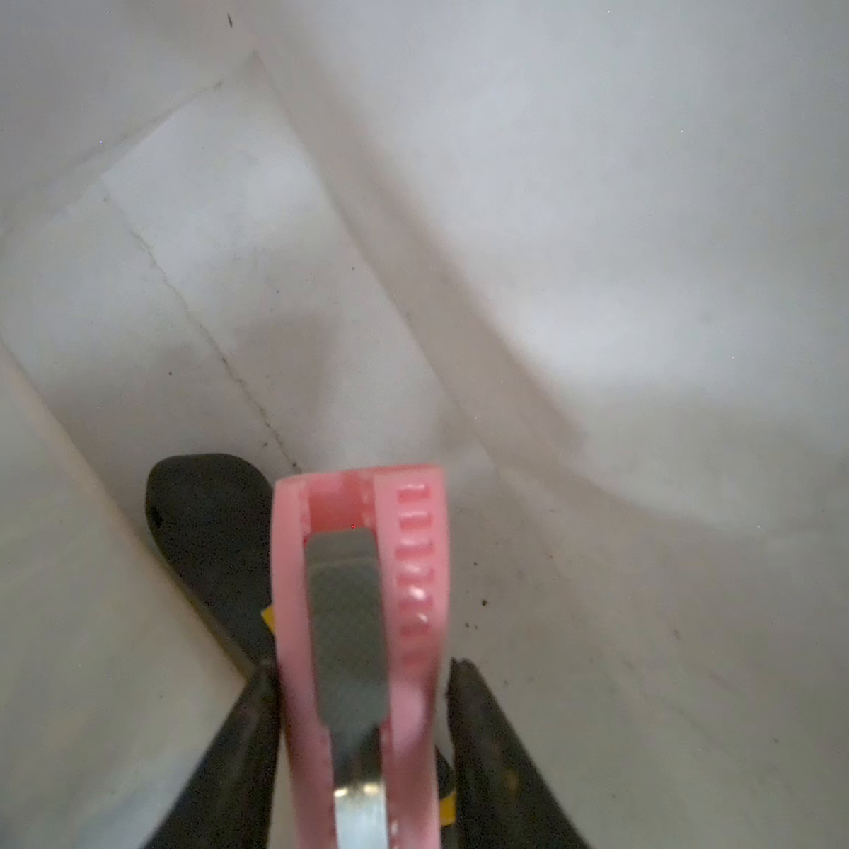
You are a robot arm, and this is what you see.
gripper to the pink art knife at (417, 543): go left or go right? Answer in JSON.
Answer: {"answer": "right"}
